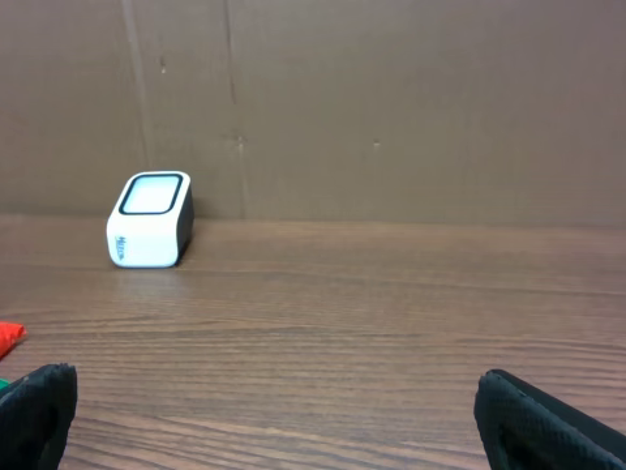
**I want to know how far pixel (118,332) is from the camera. Reply in plain English.**
In camera coordinates, pixel (118,332) has a depth of 40.0 cm.

**is pixel (238,246) nearer to camera compared to pixel (191,432)**
nope

**Find the distance between pixel (485,46) and pixel (390,46). Reply in plain English.**
Measured in 3D, the distance from pixel (485,46) to pixel (390,46) is 11.0 cm.

